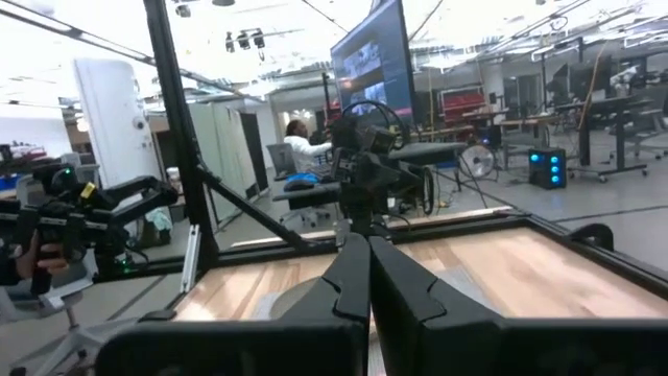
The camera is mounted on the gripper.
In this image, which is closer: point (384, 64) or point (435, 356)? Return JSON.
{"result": "point (435, 356)"}
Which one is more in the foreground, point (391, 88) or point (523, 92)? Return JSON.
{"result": "point (391, 88)"}
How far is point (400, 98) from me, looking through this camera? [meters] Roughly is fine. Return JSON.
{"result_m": 1.2}
